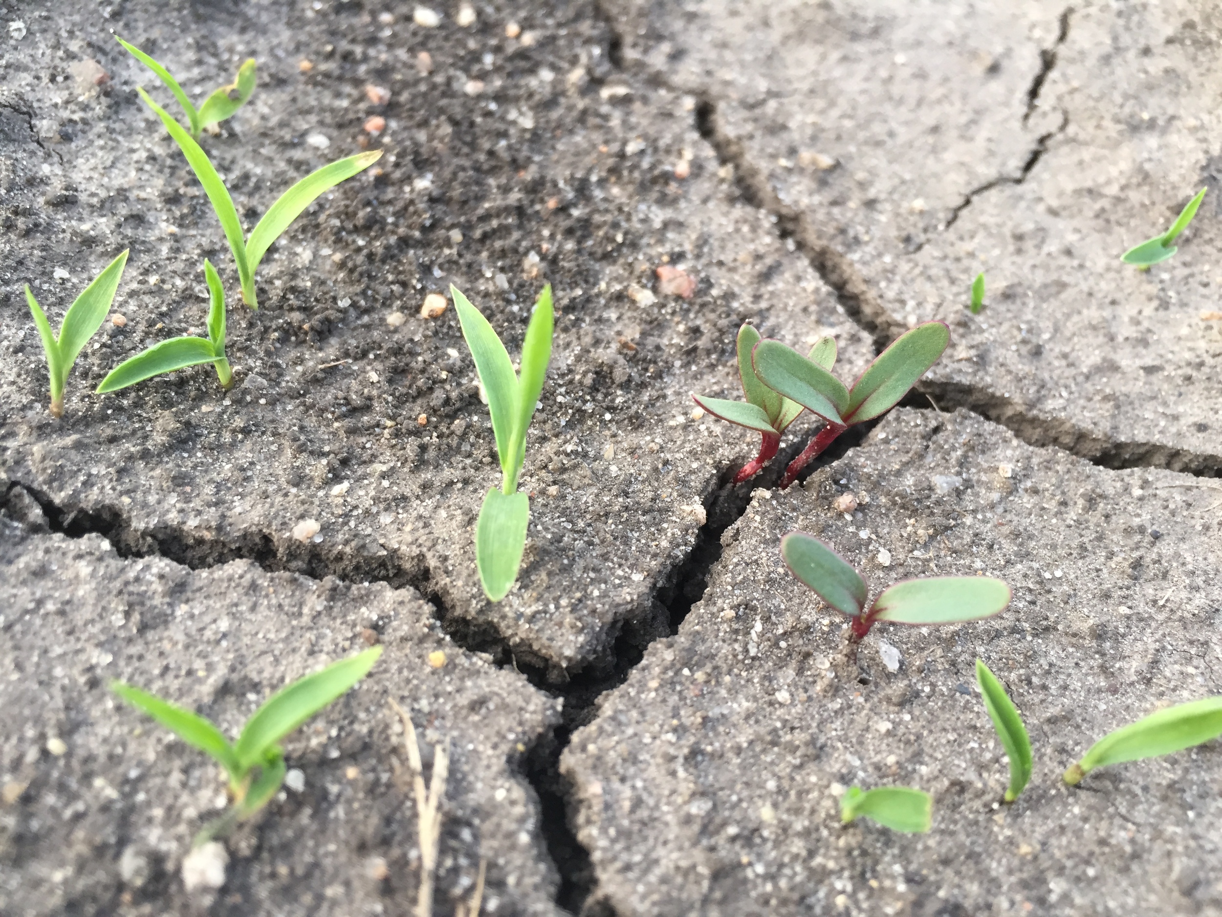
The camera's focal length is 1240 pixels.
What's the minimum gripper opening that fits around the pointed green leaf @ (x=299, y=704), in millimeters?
approximately 4 millimeters
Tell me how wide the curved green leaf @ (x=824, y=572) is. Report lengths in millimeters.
approximately 5 millimeters
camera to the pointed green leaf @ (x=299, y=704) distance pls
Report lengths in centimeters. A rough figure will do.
approximately 13 centimeters
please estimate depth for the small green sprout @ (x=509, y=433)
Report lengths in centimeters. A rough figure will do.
approximately 15 centimeters
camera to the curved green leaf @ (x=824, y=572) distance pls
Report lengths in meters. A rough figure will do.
approximately 0.15 meters
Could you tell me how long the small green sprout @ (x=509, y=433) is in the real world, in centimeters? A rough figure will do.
approximately 4 centimeters
